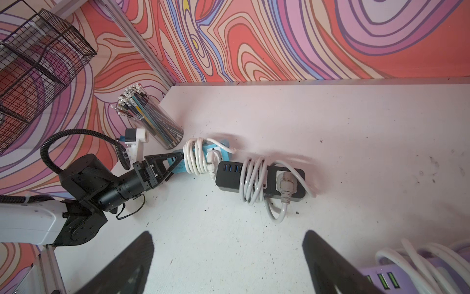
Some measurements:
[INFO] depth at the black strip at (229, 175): 312 mm
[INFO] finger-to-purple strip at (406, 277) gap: 208 mm
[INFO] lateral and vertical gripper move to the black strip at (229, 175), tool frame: 2 mm right, 97 mm down
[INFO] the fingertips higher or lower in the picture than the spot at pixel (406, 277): higher
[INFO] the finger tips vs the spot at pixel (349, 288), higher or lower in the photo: higher
